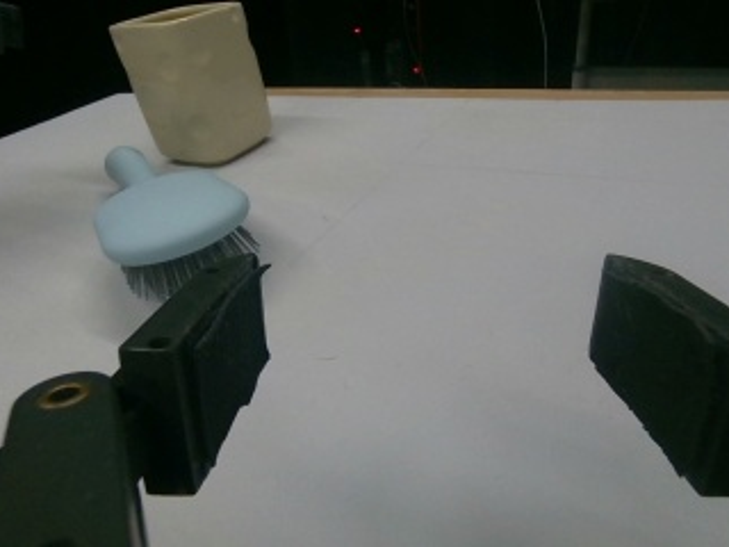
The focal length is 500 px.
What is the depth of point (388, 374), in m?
0.187
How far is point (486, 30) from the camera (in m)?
1.666
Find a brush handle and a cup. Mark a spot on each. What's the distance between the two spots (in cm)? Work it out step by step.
Brush handle: pixel (126, 165), depth ≈ 33.8 cm
Cup: pixel (183, 46), depth ≈ 34.0 cm
Gap in the image plane ≈ 9.1 cm
Depth gap = 34.0 − 33.8 = 0.2 cm
Total distance = √(gap in the image plane² + depth gap²) = √(9.1² + 0.2²) = 9.1 cm
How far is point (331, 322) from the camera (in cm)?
21.7
